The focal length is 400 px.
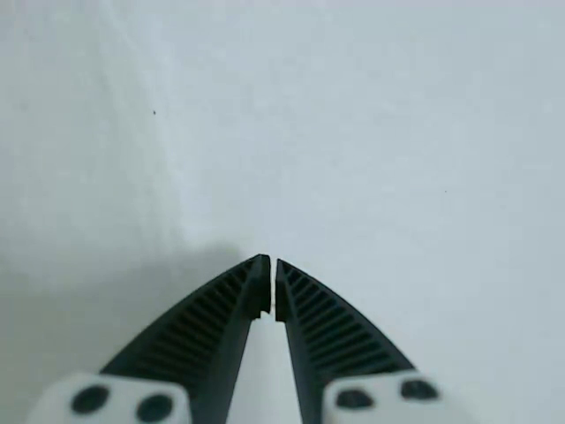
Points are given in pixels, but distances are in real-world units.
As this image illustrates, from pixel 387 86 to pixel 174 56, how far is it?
78mm

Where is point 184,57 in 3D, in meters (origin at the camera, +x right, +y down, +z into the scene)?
(-0.034, -0.050, 0.130)

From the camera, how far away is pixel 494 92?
0.166m

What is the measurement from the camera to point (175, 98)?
0.128 metres

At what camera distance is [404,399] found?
0.073 meters

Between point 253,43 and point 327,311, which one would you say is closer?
point 327,311

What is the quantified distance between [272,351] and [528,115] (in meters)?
0.144

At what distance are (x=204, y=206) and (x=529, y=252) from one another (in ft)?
0.449

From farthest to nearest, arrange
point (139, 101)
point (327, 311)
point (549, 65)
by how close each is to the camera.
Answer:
point (549, 65), point (139, 101), point (327, 311)

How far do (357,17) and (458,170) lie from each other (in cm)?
7.1

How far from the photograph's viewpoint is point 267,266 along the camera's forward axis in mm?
127

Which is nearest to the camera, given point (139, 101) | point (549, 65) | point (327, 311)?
point (327, 311)

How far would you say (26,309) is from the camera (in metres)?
0.115

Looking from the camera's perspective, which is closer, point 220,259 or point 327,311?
point 327,311

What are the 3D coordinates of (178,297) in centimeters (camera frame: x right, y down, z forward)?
(-3.6, 2.7, 12.7)

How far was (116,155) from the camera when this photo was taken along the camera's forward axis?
12.3cm

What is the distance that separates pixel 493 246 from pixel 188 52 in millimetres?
138

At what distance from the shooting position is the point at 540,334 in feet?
0.564

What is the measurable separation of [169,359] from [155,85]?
8.4cm

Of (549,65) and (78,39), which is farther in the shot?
(549,65)

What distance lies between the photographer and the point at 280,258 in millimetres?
137

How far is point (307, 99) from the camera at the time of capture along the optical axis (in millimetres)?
142

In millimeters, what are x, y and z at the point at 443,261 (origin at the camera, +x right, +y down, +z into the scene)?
(60, 19, 157)
